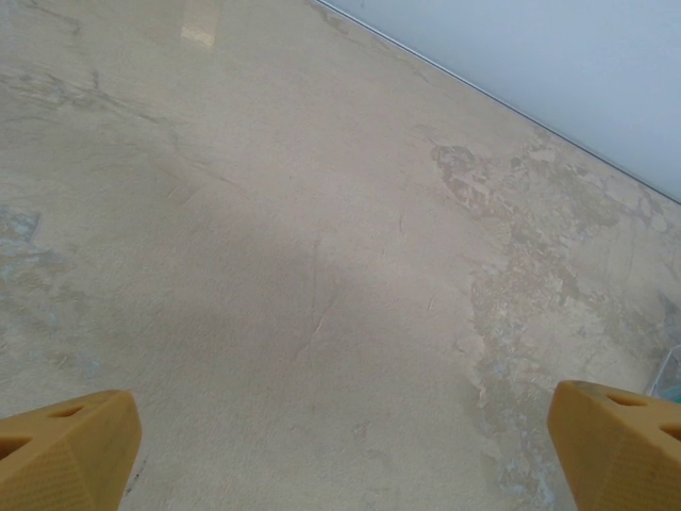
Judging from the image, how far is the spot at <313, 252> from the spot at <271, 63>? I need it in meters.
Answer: Approx. 0.182 m.
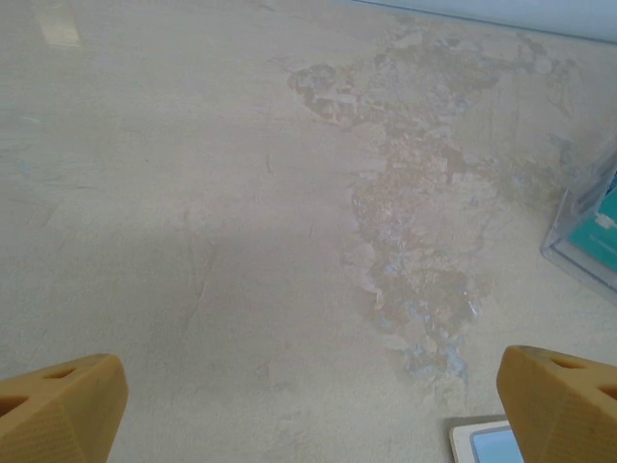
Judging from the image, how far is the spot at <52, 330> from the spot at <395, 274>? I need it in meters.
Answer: Approx. 0.213 m.
